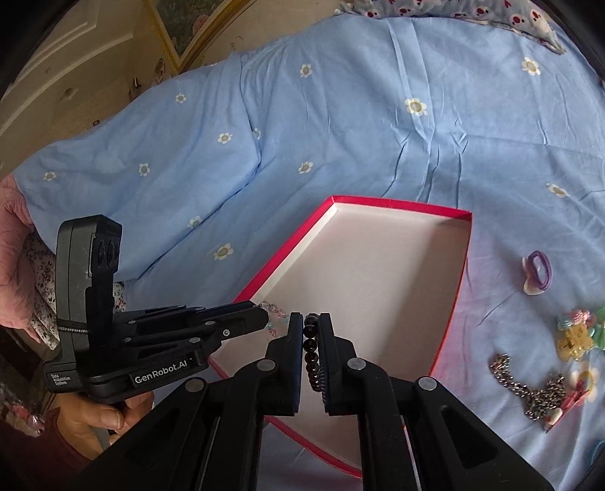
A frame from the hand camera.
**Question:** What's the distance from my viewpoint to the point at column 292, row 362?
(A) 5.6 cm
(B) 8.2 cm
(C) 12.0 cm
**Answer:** (B) 8.2 cm

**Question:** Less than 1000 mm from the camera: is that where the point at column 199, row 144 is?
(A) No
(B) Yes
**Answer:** (B) Yes

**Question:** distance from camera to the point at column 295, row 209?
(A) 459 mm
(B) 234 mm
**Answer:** (A) 459 mm

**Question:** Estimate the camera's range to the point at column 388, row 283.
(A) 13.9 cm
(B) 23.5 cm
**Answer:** (B) 23.5 cm

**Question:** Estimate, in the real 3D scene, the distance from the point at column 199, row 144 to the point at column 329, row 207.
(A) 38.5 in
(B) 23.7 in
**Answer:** (B) 23.7 in

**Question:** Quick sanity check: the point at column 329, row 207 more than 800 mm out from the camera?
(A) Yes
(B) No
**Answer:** (B) No

